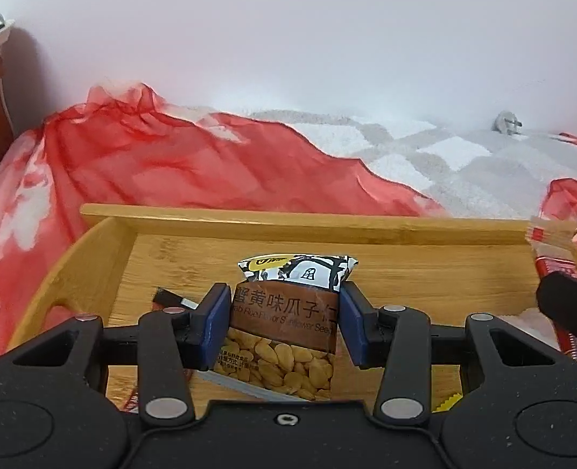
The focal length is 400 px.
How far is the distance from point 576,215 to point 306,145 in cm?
27.1

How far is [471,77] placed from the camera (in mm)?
440

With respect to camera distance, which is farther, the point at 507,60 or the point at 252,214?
the point at 507,60

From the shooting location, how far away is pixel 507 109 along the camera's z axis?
46.8 centimetres

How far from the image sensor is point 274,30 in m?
0.406

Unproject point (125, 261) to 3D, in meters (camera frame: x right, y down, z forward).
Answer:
(-0.108, 0.019, 0.253)

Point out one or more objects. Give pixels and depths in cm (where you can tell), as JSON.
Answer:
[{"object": "grey checked blanket", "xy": [440, 156], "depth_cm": 38.5}, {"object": "wooden tray", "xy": [290, 222], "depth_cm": 26.6}, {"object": "dark snack packet", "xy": [168, 298]}, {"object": "sunflower seed packet", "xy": [290, 341], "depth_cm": 13.6}]

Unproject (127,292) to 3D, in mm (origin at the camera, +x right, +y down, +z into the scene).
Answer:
(-101, 38, 238)

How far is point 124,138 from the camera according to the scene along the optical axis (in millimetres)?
376

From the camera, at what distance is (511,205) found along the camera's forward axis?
13.15 inches

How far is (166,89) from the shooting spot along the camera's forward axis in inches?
17.86

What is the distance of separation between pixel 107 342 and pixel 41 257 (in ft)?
0.737

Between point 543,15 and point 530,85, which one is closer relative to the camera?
point 543,15

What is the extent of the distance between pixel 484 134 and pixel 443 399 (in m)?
0.384

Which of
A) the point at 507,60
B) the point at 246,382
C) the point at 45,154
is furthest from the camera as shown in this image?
the point at 507,60

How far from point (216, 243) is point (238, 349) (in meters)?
0.138

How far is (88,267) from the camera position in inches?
8.96

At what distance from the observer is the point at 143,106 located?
1.342 ft
